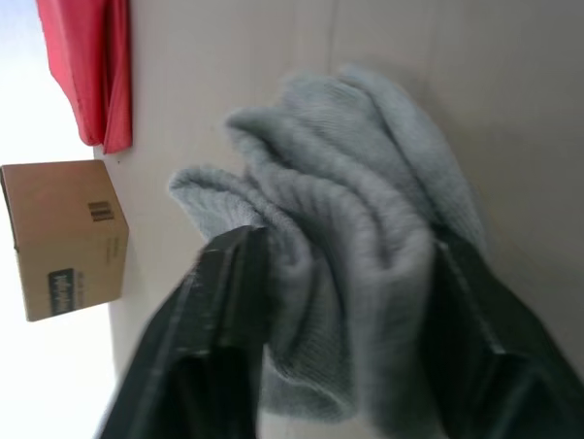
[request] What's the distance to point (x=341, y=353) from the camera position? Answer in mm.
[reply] 83 millimeters
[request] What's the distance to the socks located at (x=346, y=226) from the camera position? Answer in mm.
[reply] 81 millimeters
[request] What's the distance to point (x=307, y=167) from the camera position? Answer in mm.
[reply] 97 millimeters
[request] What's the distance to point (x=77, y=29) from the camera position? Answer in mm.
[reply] 275 millimeters
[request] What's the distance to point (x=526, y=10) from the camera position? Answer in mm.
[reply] 74 millimeters
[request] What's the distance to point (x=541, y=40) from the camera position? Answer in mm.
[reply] 73 millimeters
